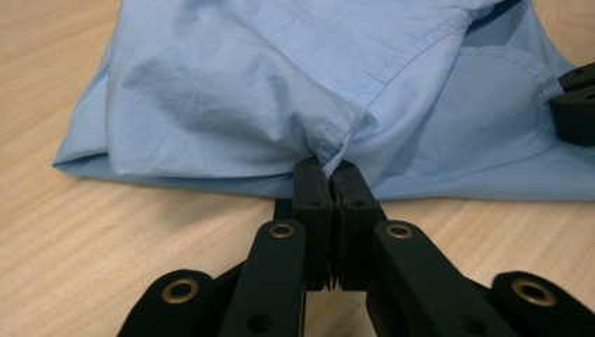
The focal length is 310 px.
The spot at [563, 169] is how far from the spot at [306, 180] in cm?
around 9.0 cm
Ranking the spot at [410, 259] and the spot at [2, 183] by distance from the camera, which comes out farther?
the spot at [2, 183]
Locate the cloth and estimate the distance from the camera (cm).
[281, 84], 9.2 cm
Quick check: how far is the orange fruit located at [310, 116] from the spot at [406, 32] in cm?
orange fruit not visible
